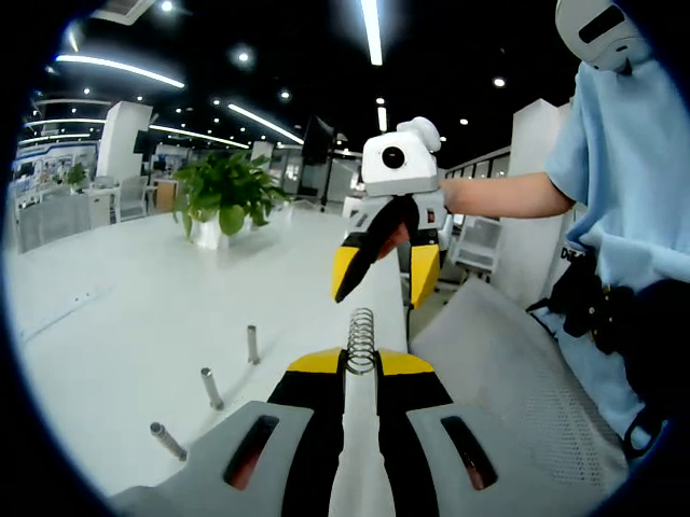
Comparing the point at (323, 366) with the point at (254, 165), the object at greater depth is the point at (254, 165).
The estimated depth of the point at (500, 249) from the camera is 1.98m.
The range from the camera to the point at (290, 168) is 5.66m.
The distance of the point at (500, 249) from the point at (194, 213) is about 2.42m.
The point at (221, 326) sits 0.30m from the camera.
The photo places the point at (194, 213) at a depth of 0.53m.
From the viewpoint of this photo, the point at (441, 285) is 2.62m away.
